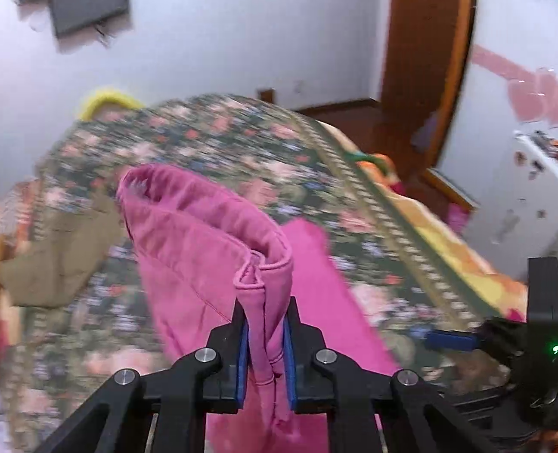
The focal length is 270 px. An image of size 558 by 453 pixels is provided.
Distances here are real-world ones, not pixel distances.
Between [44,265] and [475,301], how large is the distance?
0.726 meters

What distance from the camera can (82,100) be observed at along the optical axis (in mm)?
991

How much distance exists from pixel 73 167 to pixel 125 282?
0.444 meters

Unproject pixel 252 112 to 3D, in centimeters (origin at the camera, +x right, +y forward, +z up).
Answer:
(-6.0, 59.1, 27.3)

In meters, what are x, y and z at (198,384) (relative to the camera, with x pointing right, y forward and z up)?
(-0.023, 0.063, -0.045)

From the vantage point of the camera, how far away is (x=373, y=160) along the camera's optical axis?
506 millimetres

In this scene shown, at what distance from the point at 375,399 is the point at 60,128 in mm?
1635

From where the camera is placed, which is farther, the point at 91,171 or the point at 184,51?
the point at 184,51

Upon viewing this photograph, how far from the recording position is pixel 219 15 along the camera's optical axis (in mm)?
1107

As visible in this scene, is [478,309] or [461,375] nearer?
[461,375]

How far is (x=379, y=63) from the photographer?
1.907m

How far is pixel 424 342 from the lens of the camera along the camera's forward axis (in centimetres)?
23.4

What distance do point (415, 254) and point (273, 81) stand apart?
5.403ft

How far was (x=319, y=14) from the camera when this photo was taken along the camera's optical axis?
1380 mm

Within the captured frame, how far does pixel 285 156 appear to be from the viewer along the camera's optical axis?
0.493 meters

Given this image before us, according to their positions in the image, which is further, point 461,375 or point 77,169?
point 77,169

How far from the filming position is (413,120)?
6.216 feet
